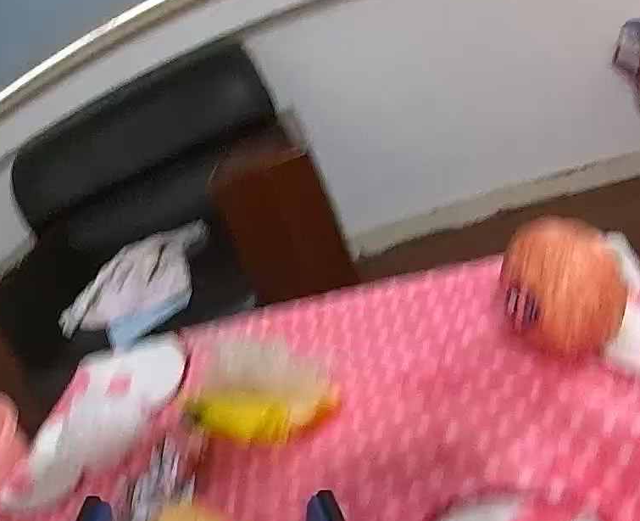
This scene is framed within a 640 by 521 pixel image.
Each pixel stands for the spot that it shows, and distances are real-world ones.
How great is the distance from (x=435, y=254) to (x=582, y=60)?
85.3 cm

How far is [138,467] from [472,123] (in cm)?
150.5

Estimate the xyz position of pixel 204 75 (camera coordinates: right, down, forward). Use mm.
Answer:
(-285, -512, 1337)

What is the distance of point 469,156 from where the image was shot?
5.305 ft

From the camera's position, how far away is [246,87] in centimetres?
132.6

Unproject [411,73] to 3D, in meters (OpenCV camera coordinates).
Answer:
(0.294, -0.572, 1.508)

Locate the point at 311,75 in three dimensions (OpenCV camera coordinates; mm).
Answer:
(-4, -556, 1501)

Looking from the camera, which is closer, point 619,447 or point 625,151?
point 619,447

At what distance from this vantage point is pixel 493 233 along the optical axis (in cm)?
157.7

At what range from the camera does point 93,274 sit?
1342 mm

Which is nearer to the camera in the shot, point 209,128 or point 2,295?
point 2,295

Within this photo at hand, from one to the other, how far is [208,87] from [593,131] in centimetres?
124.4

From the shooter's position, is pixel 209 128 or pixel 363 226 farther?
pixel 363 226

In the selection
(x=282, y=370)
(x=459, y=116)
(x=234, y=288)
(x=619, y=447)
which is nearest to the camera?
(x=619, y=447)

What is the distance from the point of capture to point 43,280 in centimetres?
114.6

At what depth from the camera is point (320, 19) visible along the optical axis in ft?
4.708

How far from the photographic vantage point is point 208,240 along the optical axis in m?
1.262

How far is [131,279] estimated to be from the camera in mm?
1069

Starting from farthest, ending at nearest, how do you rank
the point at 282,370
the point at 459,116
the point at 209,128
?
the point at 459,116 → the point at 209,128 → the point at 282,370

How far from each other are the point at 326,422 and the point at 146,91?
127.6 cm

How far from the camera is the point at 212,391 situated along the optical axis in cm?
34.1

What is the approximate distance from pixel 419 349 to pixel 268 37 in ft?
4.346

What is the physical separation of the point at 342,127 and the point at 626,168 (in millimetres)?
1018
